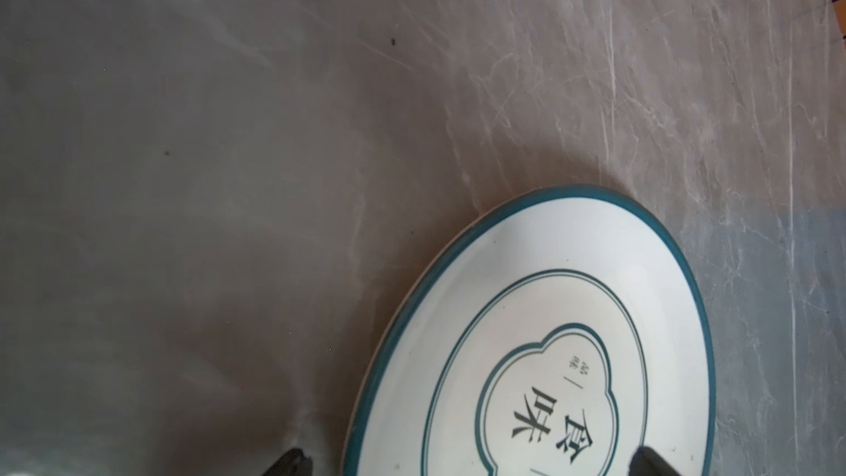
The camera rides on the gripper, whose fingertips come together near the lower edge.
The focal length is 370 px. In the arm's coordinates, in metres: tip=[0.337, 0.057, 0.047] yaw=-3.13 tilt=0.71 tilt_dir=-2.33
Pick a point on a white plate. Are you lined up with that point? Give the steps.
White plate: at (541, 364)
Where the gripper would land if lowered straight down: (421, 431)
Offset right in the picture ~ 0.051 m
Offset up in the picture ~ 0.012 m
Picture right, in the arm's axes = (cos(yaw), sin(yaw)) = (cos(-3.13), sin(-3.13)) = (-1.000, -0.012)
Picture up, in the arm's axes = (-sin(yaw), cos(yaw)) = (0.012, -1.000)
Move = offset right * picture right + offset up * picture up = 0.051 * (-1.000, -0.012) + 0.012 * (0.012, -1.000) = (-0.051, -0.013) m
Goal = tip + move = (0.337, 0.057) + (-0.051, -0.013) = (0.286, 0.044) m
Distance to move = sqrt((-0.051)**2 + (-0.013)**2) = 0.053 m
Lined up (within 0.02 m)? 0.053 >= 0.02, so no
